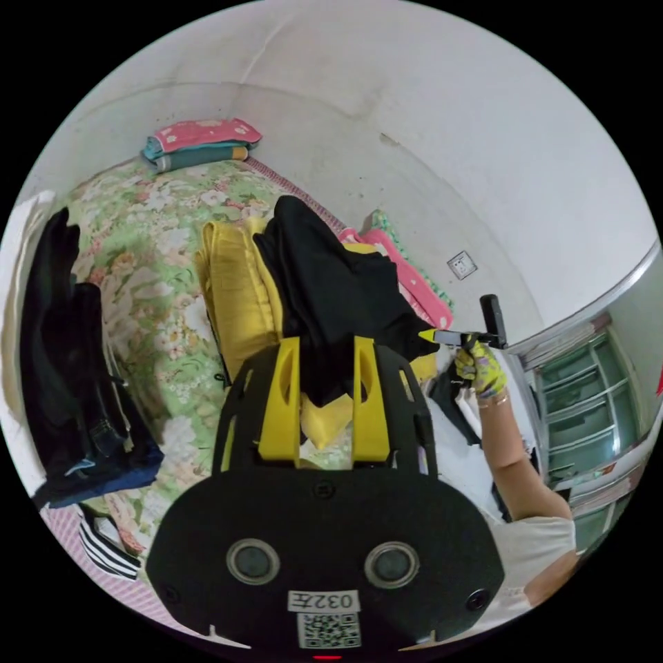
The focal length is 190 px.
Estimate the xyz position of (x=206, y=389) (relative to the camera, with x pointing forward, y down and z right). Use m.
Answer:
(0.359, 0.107, -0.274)

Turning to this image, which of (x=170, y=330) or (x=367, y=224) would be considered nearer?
(x=170, y=330)

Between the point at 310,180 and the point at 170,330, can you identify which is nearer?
the point at 170,330

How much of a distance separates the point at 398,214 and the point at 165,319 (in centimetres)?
90.6

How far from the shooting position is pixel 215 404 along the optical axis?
0.35m

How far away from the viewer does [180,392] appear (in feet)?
1.07

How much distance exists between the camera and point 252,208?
654 mm

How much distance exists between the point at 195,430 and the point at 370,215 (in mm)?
992

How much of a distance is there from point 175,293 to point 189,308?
0.197 ft

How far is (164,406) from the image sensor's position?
0.30m

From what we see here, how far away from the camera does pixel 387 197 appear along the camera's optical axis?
685 millimetres

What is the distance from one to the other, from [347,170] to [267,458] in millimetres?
1025

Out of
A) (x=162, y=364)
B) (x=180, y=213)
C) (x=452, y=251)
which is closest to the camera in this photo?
(x=162, y=364)

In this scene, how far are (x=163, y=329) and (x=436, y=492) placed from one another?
1.734 feet

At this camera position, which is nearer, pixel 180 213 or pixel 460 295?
pixel 180 213

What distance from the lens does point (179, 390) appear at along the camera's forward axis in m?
0.33

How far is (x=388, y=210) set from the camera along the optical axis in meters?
0.72

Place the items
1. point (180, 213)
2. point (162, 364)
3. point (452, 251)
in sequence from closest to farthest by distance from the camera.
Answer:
point (162, 364) → point (180, 213) → point (452, 251)

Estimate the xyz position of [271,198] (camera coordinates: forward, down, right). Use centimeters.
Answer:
(74.2, -65.7, -29.0)

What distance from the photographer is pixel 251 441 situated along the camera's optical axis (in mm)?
63

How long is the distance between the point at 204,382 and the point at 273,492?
0.42 m

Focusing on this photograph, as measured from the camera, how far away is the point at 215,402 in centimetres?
35.8

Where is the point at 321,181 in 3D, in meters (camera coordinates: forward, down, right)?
(0.777, -0.778, -0.061)
